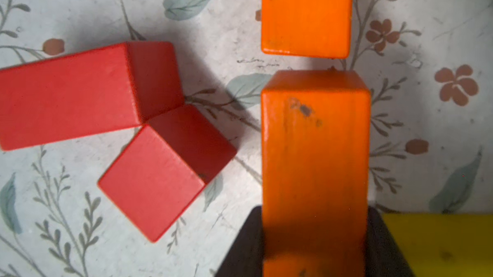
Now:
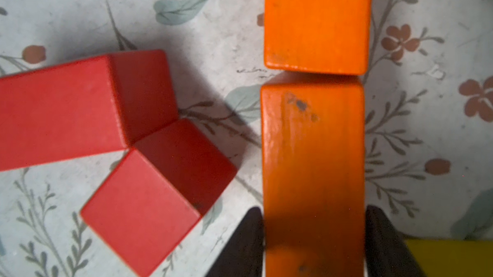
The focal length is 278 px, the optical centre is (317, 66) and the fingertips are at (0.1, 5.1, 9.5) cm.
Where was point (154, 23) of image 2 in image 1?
[163, 18]
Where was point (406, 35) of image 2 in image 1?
[387, 28]
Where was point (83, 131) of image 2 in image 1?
[101, 110]
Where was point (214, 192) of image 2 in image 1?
[216, 167]
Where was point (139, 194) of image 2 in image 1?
[150, 165]
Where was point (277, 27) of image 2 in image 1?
[272, 18]
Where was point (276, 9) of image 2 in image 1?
[271, 3]
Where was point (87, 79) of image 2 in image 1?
[106, 63]
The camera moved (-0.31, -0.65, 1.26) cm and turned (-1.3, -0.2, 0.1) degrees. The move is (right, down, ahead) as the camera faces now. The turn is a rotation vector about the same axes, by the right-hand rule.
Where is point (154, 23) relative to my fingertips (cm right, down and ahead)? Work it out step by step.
In image 1: (163, 18)
Lens distortion: small
Without the rotation = (163, 18) rotated by (1.3, 0.2, -0.1) degrees = (164, 12)
Shift in y = 12 - 23 = -11 px
Pixels from centre = 12 - 66 = -54 px
Depth = (focal length × move down - pixels from centre × move ahead) / shift = (278 × (-0.65) - (-54) × 1.26) / (-11) = (-180.7 - (-68.04)) / (-11) = -112.66 / (-11) = 10.2 cm
Right of the camera = (x - centre x) × depth / focal length = (154 - 317) × 10.2 / 278 = -6.0 cm
Down from the camera = (y - centre y) × depth / focal length = (23 - 66) × 10.2 / 278 = -1.6 cm
Offset = (right, down, depth) - fingertips = (-6.0, -1.6, 10.2) - (0.1, 5.1, 9.5) = (-6.1, -6.7, 0.7) cm
Is that point where the fingertips would close? no
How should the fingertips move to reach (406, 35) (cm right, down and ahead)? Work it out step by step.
In image 1: (387, 28)
Lens distortion: small
Without the rotation = (387, 28) rotated by (1.3, 0.2, -0.1) degrees = (388, 21)
Shift in x = 388 - 406 = -18 px
Pixels from centre = 388 - 317 = 71 px
Depth = (focal length × move right - pixels from centre × move ahead) / shift = (278 × (-0.31) - 71 × 1.26) / (-18) = (-86.18 - 89.46) / (-18) = -175.64 / (-18) = 9.8 cm
Right of the camera = (x - centre x) × depth / focal length = (406 - 317) × 9.8 / 278 = 3.1 cm
Down from the camera = (y - centre y) × depth / focal length = (35 - 66) × 9.8 / 278 = -1.1 cm
Offset = (right, down, depth) - fingertips = (3.1, -1.1, 9.8) - (0.1, 5.1, 9.5) = (3.0, -6.2, 0.3) cm
Is that point where the fingertips would close? no
